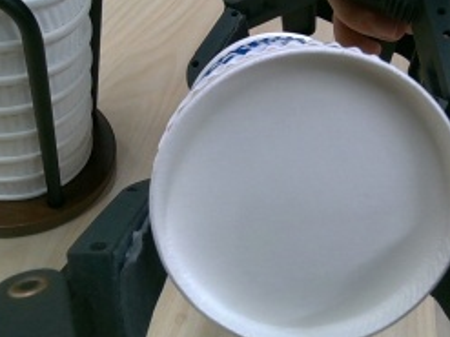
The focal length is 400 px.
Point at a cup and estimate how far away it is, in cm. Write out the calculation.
Pixel: (308, 199)
Opposite edges: (167, 126), (447, 266)
Apparent size = √((447 - 167)² + (266 - 126)²) = 313 px
Real size ≈ 5.7 cm
Distance = focal length × real size / apparent size = 400 × 5.7 / 313 = 7.3 cm
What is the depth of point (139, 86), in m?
0.294
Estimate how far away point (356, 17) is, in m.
0.179
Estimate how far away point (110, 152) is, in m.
0.234
